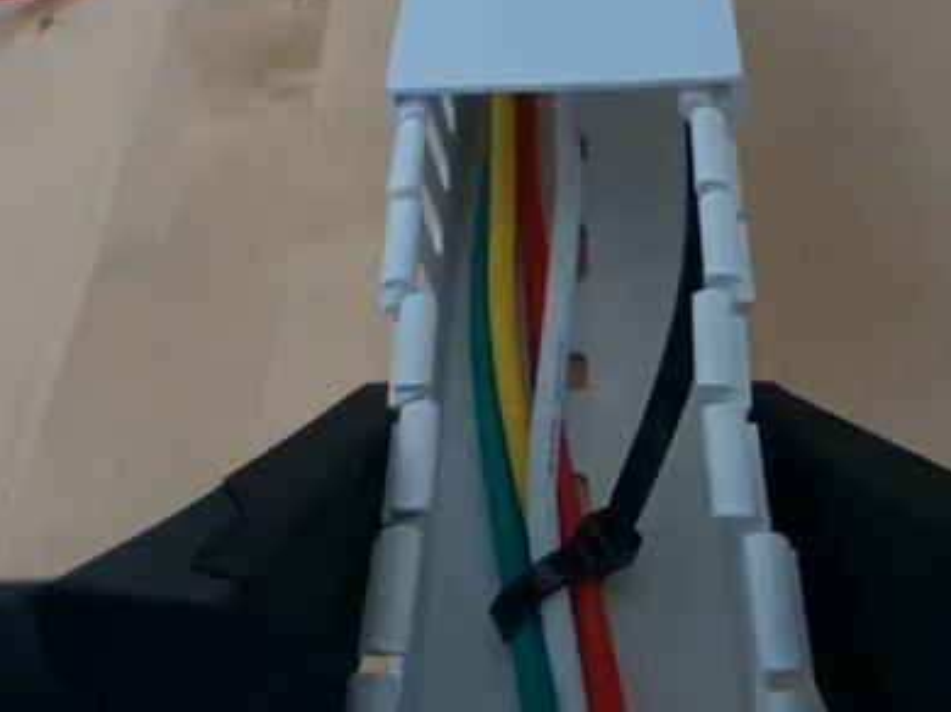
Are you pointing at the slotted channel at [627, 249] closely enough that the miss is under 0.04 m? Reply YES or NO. YES.
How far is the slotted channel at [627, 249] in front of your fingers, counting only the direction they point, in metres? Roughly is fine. 0.05 m.
